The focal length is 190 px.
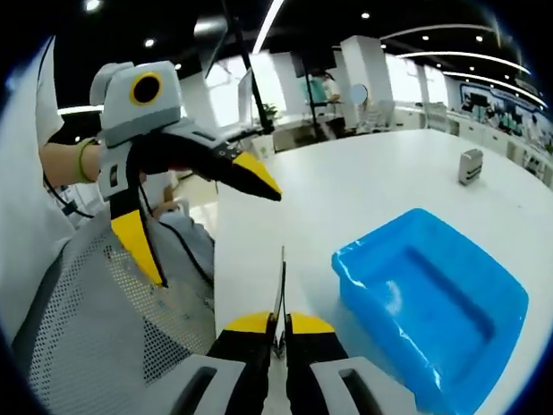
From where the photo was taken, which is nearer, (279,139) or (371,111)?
(371,111)

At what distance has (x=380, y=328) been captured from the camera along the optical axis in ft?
0.308

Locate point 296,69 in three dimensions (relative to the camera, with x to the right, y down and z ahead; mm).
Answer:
(208, -1476, 1613)

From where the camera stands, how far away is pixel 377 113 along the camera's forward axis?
1.773m

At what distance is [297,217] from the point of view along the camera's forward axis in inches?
11.46

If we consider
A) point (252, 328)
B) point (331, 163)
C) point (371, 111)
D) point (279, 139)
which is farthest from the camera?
point (279, 139)

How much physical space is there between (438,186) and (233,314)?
404 mm

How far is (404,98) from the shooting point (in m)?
3.467

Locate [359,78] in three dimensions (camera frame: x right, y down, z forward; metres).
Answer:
(1.600, -2.578, 2.826)

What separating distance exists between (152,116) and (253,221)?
0.744ft

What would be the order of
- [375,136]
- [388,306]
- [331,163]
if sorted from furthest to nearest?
[375,136] → [331,163] → [388,306]

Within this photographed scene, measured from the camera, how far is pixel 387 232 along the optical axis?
0.149m

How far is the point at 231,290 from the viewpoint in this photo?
19.6 centimetres

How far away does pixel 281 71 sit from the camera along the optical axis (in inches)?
133.75

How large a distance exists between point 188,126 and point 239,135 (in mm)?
545

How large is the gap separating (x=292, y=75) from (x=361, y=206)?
4.358m

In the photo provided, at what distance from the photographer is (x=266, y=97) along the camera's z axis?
3.601m

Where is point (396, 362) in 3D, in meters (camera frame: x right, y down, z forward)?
(0.085, 0.106, 0.077)

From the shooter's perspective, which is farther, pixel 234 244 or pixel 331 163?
pixel 331 163

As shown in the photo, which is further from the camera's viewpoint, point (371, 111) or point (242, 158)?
point (371, 111)

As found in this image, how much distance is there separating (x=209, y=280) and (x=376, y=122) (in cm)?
229.0

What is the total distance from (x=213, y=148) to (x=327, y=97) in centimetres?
181.8

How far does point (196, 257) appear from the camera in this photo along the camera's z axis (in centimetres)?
22.8
